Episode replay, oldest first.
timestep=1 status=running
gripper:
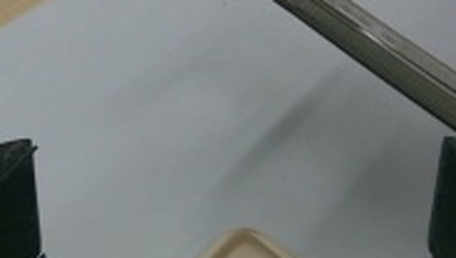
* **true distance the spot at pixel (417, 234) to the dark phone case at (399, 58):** 12cm
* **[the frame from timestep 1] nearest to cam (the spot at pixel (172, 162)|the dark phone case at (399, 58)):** The dark phone case at (399, 58)
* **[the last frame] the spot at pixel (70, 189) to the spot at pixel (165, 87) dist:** 9cm
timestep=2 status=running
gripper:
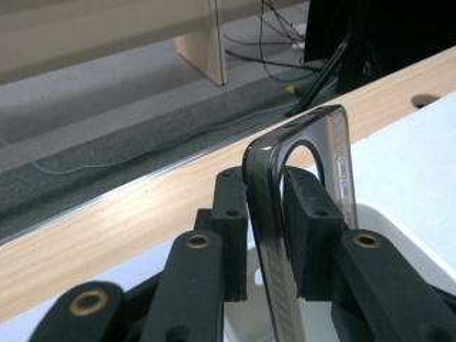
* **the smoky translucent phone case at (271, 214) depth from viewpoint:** 9cm
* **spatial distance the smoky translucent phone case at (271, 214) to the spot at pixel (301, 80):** 178cm
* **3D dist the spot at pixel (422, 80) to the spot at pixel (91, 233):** 50cm
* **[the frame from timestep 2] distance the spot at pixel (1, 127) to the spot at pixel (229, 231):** 197cm
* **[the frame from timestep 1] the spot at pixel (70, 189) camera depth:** 30cm
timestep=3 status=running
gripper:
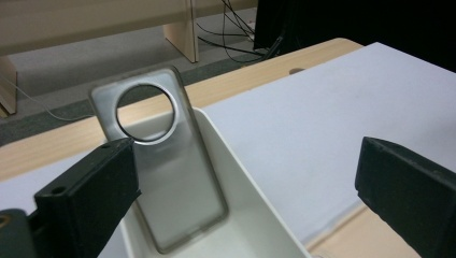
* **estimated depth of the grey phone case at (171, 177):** 22cm
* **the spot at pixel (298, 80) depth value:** 45cm
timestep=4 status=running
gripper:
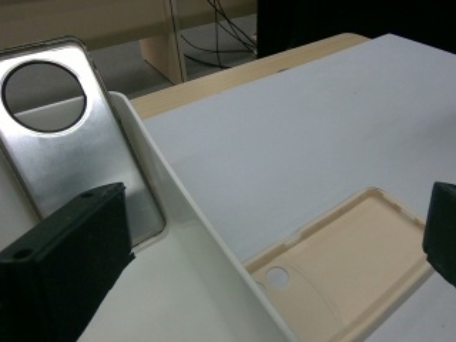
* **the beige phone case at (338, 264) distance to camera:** 23cm
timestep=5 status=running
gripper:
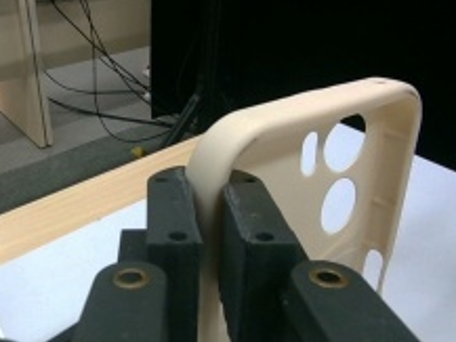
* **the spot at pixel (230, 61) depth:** 158cm
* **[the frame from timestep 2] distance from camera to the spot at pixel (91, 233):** 30cm
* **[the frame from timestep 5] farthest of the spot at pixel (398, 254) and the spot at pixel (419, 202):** The spot at pixel (419, 202)
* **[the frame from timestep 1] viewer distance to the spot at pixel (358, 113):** 33cm
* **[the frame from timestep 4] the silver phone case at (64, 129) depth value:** 24cm
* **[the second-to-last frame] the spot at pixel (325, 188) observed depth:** 29cm
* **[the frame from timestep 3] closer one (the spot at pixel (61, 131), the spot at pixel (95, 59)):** The spot at pixel (61, 131)
